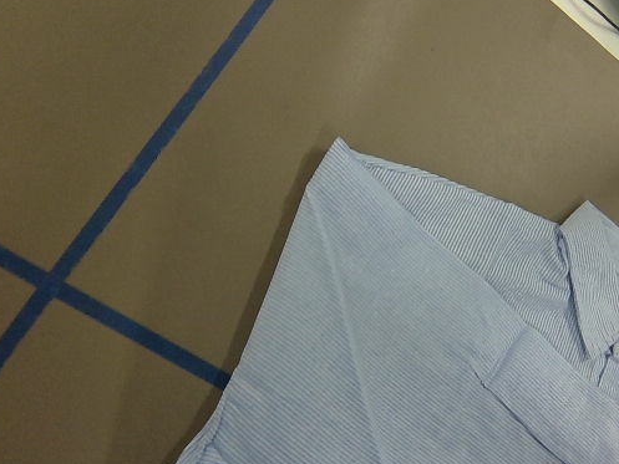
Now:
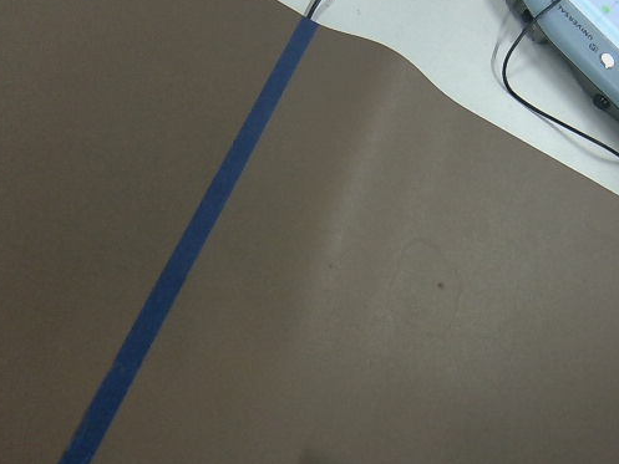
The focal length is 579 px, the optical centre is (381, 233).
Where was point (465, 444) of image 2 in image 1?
[427, 149]
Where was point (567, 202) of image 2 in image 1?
[537, 21]
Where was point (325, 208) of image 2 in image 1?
out of view
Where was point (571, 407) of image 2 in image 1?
[503, 150]
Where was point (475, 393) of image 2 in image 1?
[440, 122]
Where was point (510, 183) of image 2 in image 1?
out of view
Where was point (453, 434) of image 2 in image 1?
[421, 141]
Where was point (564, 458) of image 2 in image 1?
[491, 177]
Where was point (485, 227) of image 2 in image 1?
[471, 22]
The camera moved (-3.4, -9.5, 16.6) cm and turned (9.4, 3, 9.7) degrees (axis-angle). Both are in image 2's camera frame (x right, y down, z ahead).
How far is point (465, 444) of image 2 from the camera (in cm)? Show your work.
Match in image 1: (427, 149)
Lens distortion: small
Without the rotation = (427, 149) rotated by (-9.4, -3, -9.7) degrees = (390, 240)
Disparity in y = 240 - 444 = -204 px
Pixels from centre = 240 - 233 = 7 px
Depth = (focal length * move down - pixels from centre * move ahead) / disparity = (579 * (-9.5) - 7 * 16.6) / (-204) = (-5500.5 - 116.2) / (-204) = -5616.7 / (-204) = 27.5 cm
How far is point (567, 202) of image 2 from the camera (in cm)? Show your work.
Match in image 1: (537, 21)
Lens distortion: small
Without the rotation = (537, 21) rotated by (-9.4, -3, -9.7) degrees = (471, 106)
Disparity in x = 471 - 567 = -96 px
Pixels from centre = 471 - 381 = 90 px
Depth = (focal length * move right - pixels from centre * move ahead) / disparity = (579 * (-3.4) - 90 * 16.6) / (-96) = (-1968.6 - 1494) / (-96) = -3462.6 / (-96) = 36.1 cm
